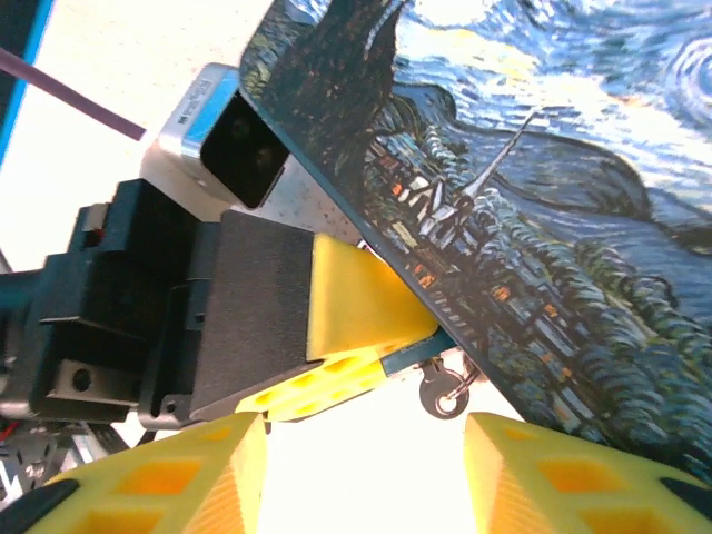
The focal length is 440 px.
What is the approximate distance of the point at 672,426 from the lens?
72 mm

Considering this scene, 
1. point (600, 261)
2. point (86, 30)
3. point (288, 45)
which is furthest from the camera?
point (86, 30)

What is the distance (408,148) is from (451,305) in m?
0.04

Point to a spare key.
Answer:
(445,392)

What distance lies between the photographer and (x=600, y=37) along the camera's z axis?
0.08 m

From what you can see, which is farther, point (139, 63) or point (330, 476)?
point (139, 63)

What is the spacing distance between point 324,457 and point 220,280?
119mm

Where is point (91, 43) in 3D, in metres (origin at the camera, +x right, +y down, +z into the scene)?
(-0.259, -0.222, 0.420)

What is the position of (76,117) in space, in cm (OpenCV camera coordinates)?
(-27.6, -15.1, 42.2)

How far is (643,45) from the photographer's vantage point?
8.0 cm

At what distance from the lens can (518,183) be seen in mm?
91

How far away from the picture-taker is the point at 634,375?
7.6cm

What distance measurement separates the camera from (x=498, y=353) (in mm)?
90

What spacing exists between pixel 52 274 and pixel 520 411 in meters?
0.12

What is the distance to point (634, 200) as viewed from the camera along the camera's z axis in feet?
0.26

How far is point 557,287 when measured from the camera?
0.08 m

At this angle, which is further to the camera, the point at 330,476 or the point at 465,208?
the point at 330,476
